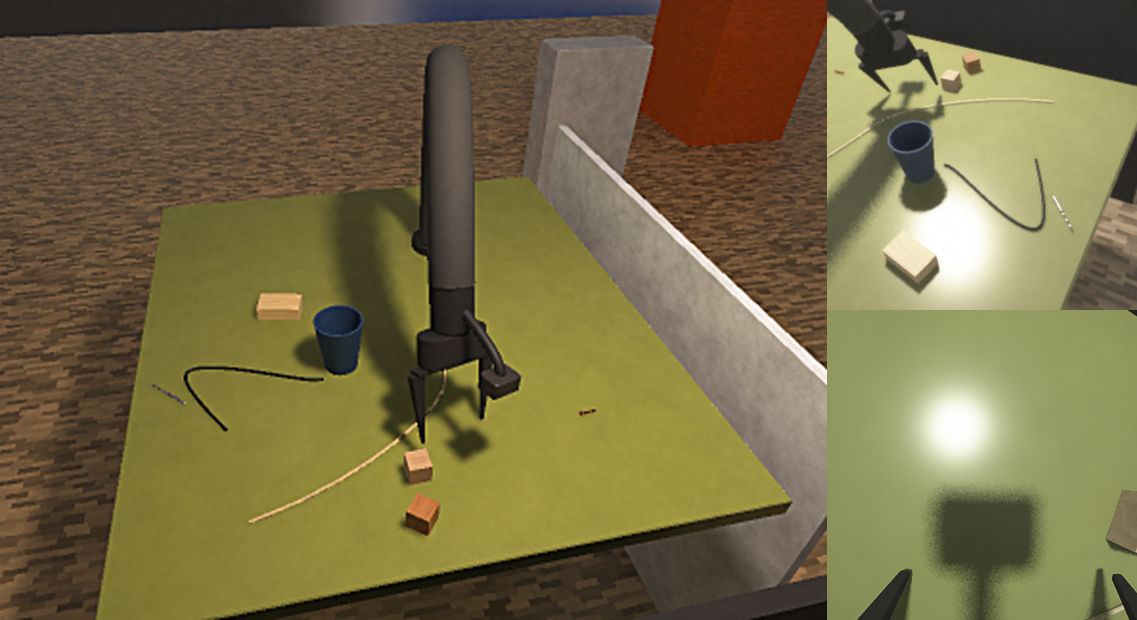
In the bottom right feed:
How far do you reckon pixel (837, 512) is from pixel (1047, 430)? Use inches. Digits only.
4.9

Let me check the distance from pixel (1078, 456) to pixel (1055, 507). Use inches. Digits only.
1.2

Say the depth of pixel (1078, 456). Use inches. Digits only.
5.1

Determine whether pixel (1055, 507) is located at a distance greater than 10 in from the camera. (Y/N)
N

Measure how far pixel (1097, 572) and pixel (1054, 422) are from each other. Use inches. Digits only.
3.7

What's the distance to pixel (837, 512) from the camera position? Use inches. Digits only.
4.8

